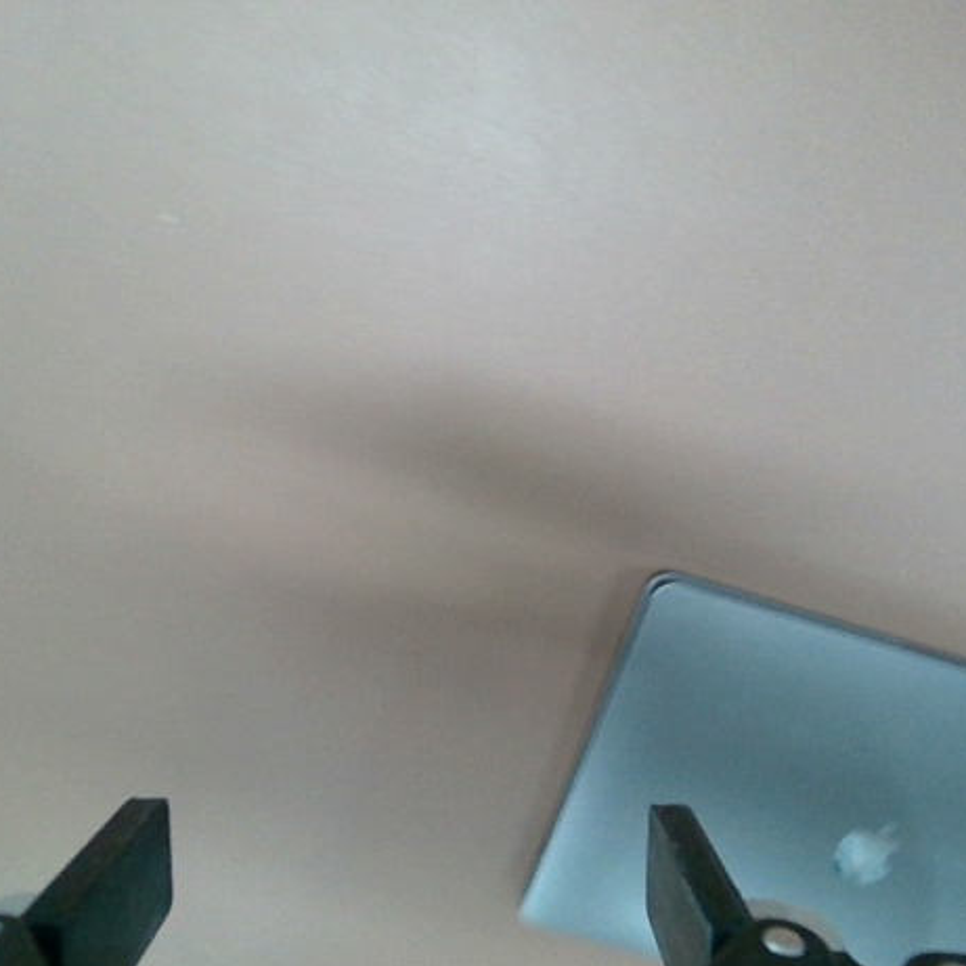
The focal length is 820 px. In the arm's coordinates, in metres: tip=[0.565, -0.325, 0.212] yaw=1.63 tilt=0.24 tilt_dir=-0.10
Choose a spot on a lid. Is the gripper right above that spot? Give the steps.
Lid: at (960, 734)
Spot straight below the gripper: (458, 493)
Offset right in the picture ≈ 0.244 m
Offset up in the picture ≈ -0.123 m
Picture right, in the arm's axes = (cos(yaw), sin(yaw)) = (cos(1.63), sin(1.63)) = (-0.059, 0.998)
Picture up, in the arm's axes = (-sin(yaw), cos(yaw)) = (-0.998, -0.059)
Move = offset right · picture right + offset up · picture up = 0.244 · (-0.059, 0.998) + (-0.123) · (-0.998, -0.059) = (0.108, 0.251) m
New position = tip + move = (0.565, -0.325) + (0.108, 0.251) = (0.673, -0.074) m
Length of the move = √(0.108² + 0.251²) = 0.273 m
Lined up (within 0.02 m)? 0.273 ≥ 0.02, so no
